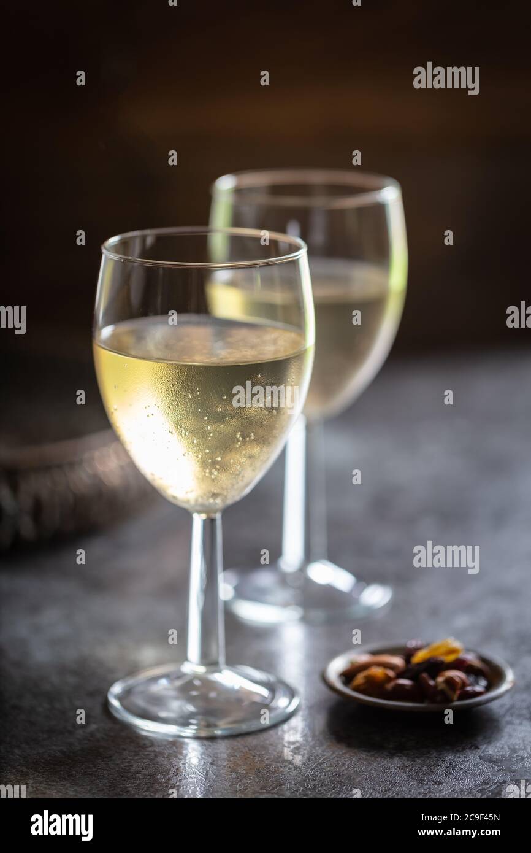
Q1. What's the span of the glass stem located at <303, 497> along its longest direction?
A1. around 58 mm

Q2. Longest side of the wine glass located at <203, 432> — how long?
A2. It's 155 mm long.

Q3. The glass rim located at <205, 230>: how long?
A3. Looks like 64 mm.

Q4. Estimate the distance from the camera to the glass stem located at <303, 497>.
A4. 697 mm from the camera.

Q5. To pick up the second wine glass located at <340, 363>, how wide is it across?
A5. Best guess: 62 mm.

